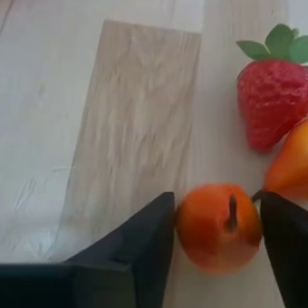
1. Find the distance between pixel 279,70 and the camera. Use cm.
10cm
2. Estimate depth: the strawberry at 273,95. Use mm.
101mm
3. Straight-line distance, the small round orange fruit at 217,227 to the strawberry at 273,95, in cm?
5cm
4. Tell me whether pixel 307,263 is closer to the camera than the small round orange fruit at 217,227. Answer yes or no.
yes
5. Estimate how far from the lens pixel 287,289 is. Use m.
0.08m
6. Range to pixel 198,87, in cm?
13cm
